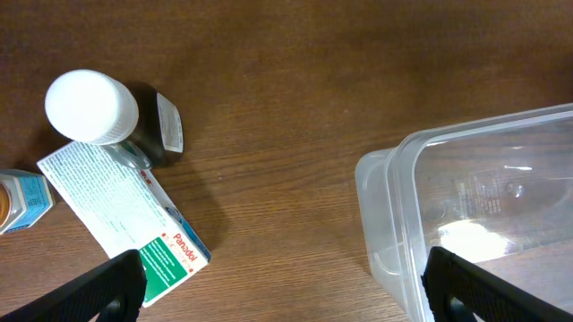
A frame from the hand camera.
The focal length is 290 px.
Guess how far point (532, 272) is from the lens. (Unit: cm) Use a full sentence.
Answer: The depth of point (532, 272) is 26.5 centimetres.
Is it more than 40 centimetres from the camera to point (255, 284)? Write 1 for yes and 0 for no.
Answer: 0
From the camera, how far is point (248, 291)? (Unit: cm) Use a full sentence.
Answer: Relative to the camera, point (248, 291) sits at a depth of 23.4 centimetres.
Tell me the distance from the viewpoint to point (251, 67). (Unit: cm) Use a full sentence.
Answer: Point (251, 67) appears at a camera distance of 23.7 centimetres.
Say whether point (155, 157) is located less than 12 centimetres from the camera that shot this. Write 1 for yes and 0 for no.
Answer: 0
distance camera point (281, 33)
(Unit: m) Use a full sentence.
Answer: The distance from the camera to point (281, 33) is 0.241 metres.
